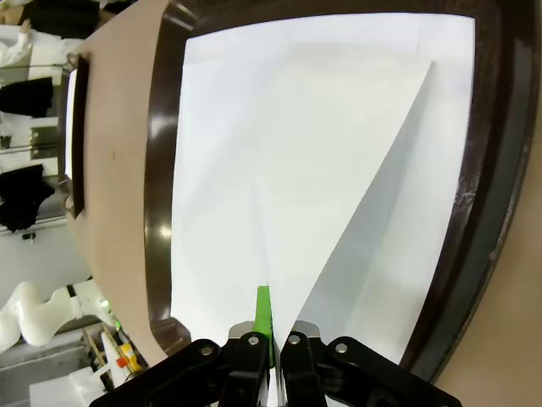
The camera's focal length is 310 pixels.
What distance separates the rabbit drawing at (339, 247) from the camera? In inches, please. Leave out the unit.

rabbit drawing not found

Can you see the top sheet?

yes

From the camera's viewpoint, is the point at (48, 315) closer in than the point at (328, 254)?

no

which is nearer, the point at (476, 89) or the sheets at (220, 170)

point at (476, 89)

